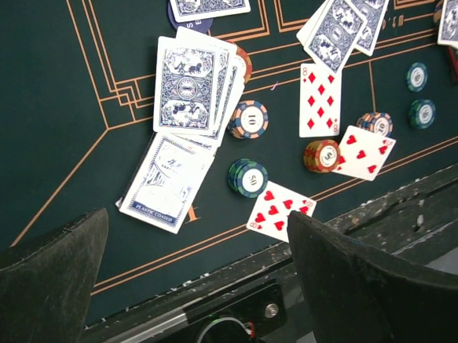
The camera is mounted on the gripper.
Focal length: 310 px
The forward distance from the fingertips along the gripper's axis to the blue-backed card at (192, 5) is 25 centimeters.
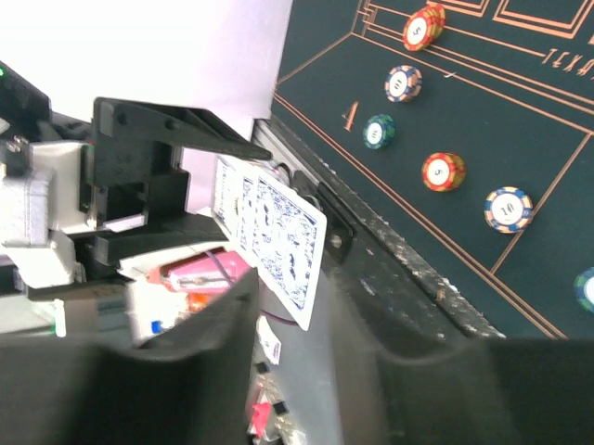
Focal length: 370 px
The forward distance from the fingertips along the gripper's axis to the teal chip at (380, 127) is 31 centimeters.
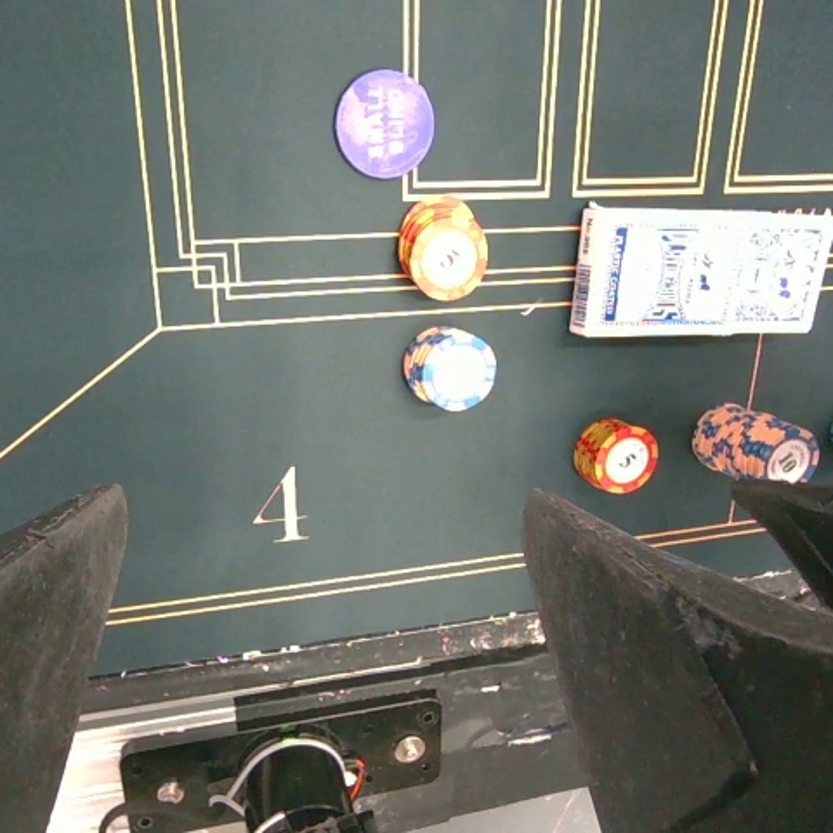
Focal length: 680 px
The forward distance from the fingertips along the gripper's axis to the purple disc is 23 centimeters.
